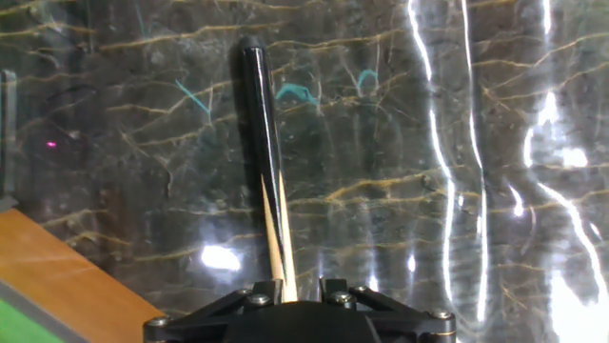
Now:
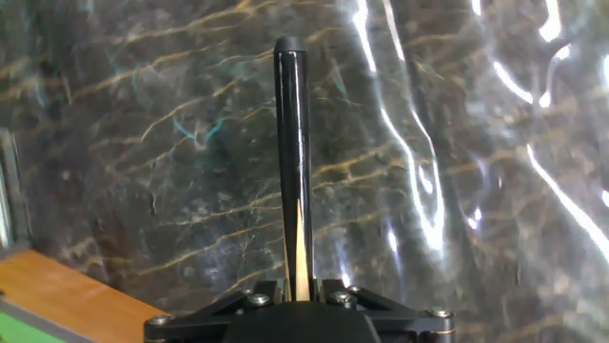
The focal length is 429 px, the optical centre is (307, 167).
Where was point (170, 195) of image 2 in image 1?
[188, 179]
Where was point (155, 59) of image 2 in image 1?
[200, 27]
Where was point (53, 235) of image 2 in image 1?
[45, 198]
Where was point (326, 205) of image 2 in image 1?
[357, 222]
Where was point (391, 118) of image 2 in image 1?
[443, 141]
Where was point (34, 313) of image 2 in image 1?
[14, 288]
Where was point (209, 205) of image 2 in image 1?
[229, 198]
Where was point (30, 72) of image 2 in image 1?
[56, 13]
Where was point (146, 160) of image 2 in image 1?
[170, 135]
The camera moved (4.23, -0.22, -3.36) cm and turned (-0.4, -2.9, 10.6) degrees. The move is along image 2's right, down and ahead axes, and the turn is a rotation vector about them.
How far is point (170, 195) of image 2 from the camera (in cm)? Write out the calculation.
Same point in image 1: (188, 179)
Lens distortion: small
Corrected for the turn = (188, 179) rotated by (0.4, 2.9, -10.6) degrees = (215, 195)
Disparity in x = 215 - 170 = 45 px
Pixels from centre = 215 - 307 = -92 px
Depth = (focal length · move right - pixels from centre · move ahead) / disparity = (429 · 4.23 - (-92) · (-3.36)) / 45 = (1814.67 - 309.12) / 45 = 1505.55 / 45 = 33.5 cm
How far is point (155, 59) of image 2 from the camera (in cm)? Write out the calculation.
Same point in image 1: (200, 27)
Lens distortion: small
Corrected for the turn = (200, 27) rotated by (0.4, 2.9, -10.6) degrees = (199, 45)
Disparity in x = 199 - 155 = 44 px
Pixels from centre = 199 - 307 = -108 px
Depth = (focal length · move right - pixels from centre · move ahead) / disparity = (429 · 4.23 - (-108) · (-3.36)) / 44 = (1814.67 - 362.88) / 44 = 1451.79 / 44 = 33.0 cm
